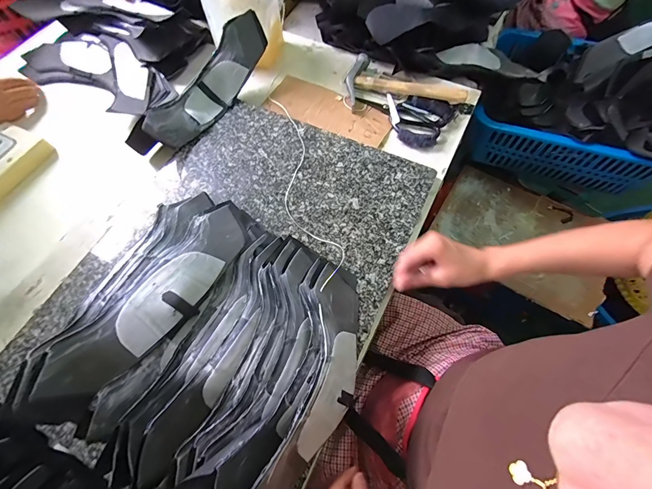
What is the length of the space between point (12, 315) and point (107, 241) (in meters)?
0.17

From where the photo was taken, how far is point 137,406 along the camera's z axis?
34.8 centimetres

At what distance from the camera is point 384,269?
1.560ft

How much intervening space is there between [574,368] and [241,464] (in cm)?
33.3

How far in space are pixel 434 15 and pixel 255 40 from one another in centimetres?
35.4

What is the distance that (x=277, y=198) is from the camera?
1.752ft

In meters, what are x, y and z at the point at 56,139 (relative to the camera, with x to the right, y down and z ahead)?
(-0.565, -0.220, 0.659)

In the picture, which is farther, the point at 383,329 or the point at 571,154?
the point at 571,154

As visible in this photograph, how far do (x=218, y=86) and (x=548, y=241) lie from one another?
0.61 m

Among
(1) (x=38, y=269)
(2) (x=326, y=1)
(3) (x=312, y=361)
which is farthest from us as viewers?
(2) (x=326, y=1)

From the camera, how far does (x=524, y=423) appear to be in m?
0.24

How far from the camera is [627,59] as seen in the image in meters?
0.64

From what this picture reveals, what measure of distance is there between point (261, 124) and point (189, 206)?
0.24m

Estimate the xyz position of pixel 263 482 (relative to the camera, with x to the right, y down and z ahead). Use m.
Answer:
(-0.062, 0.239, 0.315)

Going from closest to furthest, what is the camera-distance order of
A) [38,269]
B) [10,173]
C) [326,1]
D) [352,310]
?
[352,310] < [38,269] < [10,173] < [326,1]

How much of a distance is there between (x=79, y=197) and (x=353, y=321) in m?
0.54

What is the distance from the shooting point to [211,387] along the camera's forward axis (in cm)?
37.4

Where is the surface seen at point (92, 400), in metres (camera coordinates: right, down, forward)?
(-0.271, 0.181, 0.365)

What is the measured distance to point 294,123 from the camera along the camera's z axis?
1.961 ft

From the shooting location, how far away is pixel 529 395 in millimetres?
247

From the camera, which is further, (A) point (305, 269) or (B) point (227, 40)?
(B) point (227, 40)

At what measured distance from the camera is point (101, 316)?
14.27 inches
